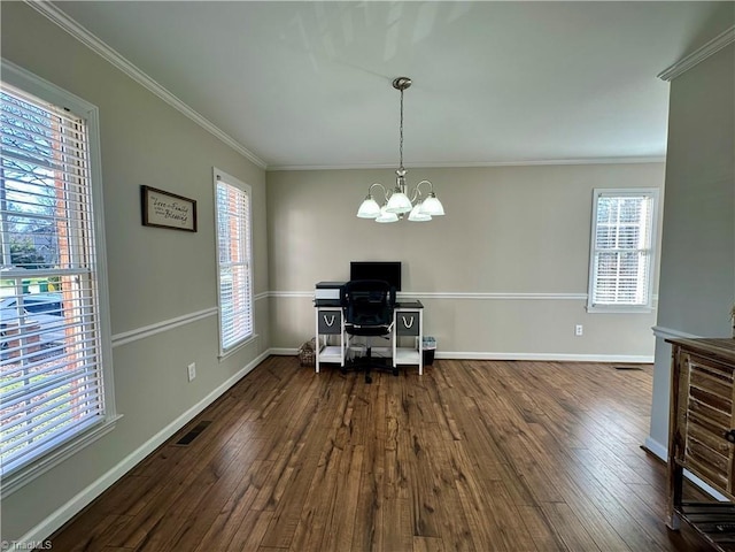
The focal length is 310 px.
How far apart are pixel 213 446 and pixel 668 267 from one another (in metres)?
3.35

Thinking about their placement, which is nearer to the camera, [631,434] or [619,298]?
[631,434]

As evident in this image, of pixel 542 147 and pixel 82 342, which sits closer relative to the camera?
pixel 82 342

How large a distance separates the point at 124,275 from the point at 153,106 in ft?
3.91

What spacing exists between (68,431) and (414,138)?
3.29 metres

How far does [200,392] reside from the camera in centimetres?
265

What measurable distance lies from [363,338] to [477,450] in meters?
2.14

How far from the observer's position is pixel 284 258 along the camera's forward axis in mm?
4105

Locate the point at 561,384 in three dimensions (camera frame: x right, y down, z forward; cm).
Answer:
(205, 115, 323)

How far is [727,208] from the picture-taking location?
168 centimetres

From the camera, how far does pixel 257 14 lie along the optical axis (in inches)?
57.6

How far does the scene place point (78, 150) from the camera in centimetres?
162

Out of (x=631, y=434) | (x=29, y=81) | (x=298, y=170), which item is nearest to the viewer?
(x=29, y=81)

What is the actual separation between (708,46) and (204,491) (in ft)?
12.4

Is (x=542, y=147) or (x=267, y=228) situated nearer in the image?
(x=542, y=147)

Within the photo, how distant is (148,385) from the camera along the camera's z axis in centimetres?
207

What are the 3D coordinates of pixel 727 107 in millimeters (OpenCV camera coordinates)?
(1974, -922, 1674)

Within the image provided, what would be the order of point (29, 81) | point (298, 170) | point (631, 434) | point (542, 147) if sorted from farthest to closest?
point (298, 170) > point (542, 147) > point (631, 434) > point (29, 81)

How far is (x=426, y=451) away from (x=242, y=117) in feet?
9.82

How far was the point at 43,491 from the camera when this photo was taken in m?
1.43

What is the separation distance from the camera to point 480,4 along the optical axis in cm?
141

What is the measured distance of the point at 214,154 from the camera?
2.86 m

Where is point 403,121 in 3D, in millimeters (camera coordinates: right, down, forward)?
(314, -1340, 2648)
